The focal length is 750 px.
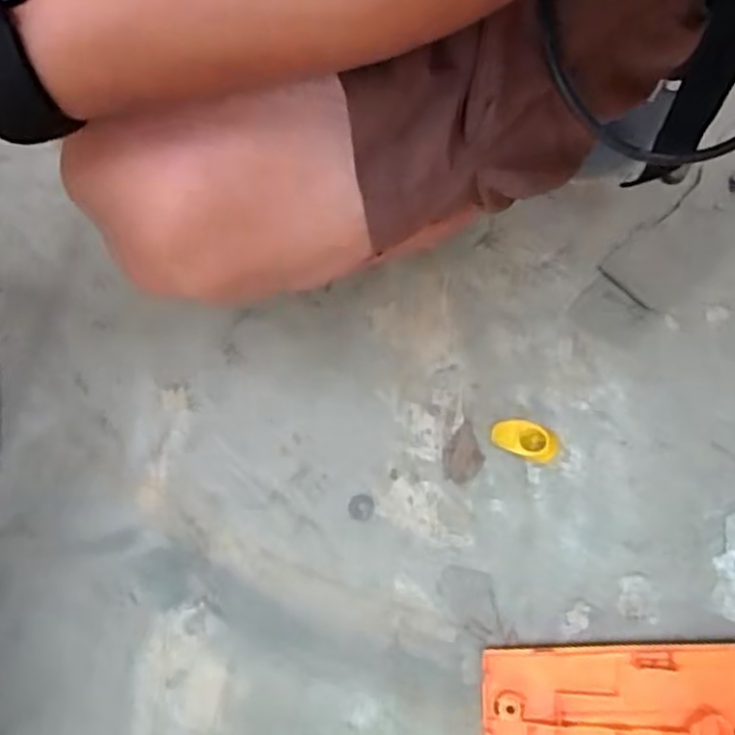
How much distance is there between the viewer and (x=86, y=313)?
0.559m

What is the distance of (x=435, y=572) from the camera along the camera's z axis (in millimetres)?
516

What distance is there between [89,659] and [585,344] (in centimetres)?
40.2

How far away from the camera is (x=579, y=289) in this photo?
0.549m

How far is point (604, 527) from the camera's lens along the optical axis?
515 millimetres

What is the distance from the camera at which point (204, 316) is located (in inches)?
21.70

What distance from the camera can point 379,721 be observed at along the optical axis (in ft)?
1.631

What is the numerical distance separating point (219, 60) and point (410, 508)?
364 millimetres

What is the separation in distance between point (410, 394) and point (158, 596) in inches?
8.61

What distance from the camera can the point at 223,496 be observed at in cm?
52.9

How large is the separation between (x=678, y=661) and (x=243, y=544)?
11.60 inches

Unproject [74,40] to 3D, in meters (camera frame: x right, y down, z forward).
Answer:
(-0.086, -0.097, 0.219)

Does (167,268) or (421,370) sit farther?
(421,370)

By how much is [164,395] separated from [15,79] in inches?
13.47

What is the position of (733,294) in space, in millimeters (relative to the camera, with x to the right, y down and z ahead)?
(271, -55, 540)

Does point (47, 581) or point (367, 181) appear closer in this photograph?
point (367, 181)

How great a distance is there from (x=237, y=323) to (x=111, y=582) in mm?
196

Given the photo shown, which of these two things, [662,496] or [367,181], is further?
[662,496]

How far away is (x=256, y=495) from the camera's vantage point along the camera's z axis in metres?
0.529

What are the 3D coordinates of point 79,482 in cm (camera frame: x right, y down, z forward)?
(-20.1, 7.9, 53.7)

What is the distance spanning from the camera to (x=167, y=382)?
0.546 meters
